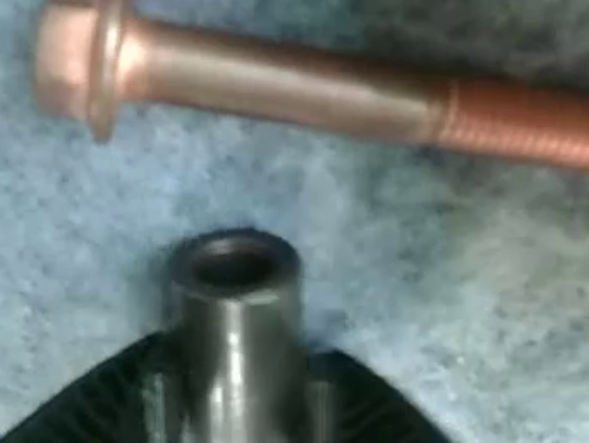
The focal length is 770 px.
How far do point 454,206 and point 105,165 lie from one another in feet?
0.151

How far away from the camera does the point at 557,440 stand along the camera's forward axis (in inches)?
4.88

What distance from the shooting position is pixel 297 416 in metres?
0.112

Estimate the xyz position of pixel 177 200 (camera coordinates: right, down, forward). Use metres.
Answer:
(-0.016, -0.003, 0.102)

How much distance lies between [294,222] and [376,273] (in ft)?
0.046

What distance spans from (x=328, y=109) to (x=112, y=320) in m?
0.045

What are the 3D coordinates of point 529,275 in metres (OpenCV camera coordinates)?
(0.032, 0.007, 0.109)

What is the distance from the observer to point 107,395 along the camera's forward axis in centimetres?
10.6

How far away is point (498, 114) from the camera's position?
0.093m

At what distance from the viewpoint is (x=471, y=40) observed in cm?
9.2

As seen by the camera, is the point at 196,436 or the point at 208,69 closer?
the point at 208,69

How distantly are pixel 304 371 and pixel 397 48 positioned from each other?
4.7 centimetres

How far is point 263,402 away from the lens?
0.352 ft

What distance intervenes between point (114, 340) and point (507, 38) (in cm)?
6.8

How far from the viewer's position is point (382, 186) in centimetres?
10.1

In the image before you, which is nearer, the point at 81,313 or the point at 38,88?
the point at 38,88

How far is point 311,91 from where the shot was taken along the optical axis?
9.1 cm

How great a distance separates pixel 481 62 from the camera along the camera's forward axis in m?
0.093

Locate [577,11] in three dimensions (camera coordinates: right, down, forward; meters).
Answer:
(0.032, -0.024, 0.091)

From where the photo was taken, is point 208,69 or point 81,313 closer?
point 208,69
